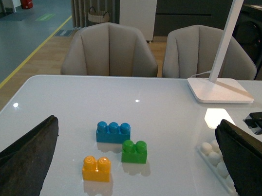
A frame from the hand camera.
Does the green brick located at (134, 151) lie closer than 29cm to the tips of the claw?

no

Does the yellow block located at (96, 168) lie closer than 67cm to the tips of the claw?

yes

